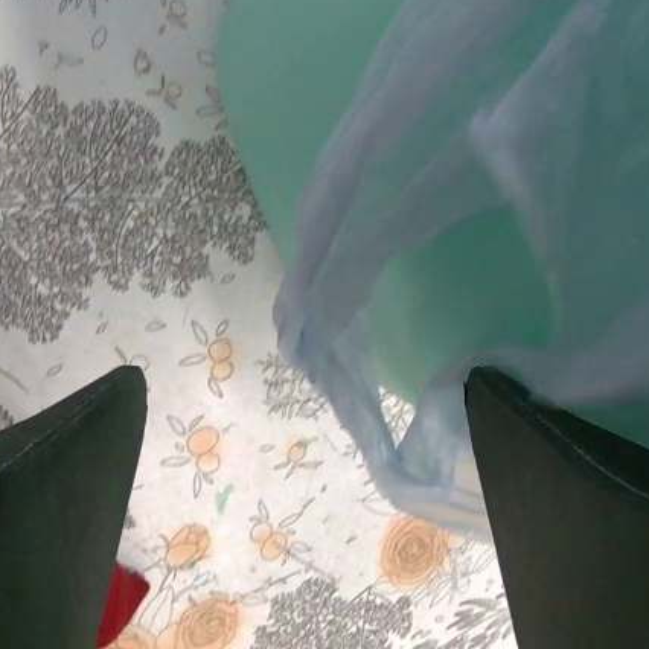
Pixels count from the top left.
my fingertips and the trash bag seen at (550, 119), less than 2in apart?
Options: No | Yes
No

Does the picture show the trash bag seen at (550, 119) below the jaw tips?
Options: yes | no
no

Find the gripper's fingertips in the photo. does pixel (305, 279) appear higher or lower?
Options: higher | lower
higher

